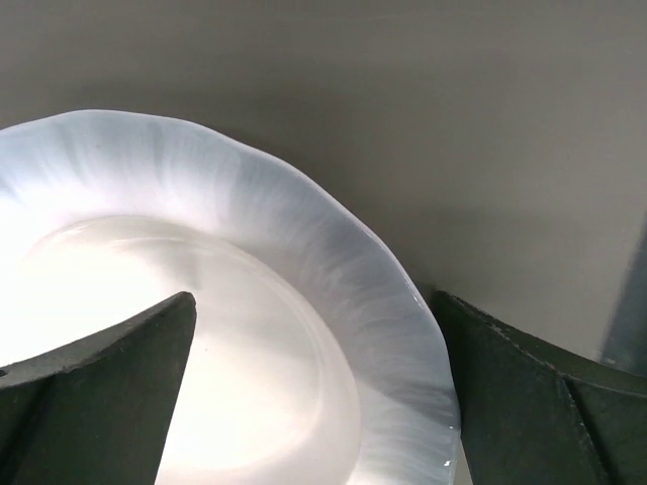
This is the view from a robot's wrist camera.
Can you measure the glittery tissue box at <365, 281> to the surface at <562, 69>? I'd need a view that shows the glittery tissue box, and this one doesn't.
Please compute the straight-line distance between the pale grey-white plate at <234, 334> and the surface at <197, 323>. 1.5 cm.
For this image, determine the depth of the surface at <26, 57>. 14.8 cm.
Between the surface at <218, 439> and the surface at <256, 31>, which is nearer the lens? The surface at <256, 31>.
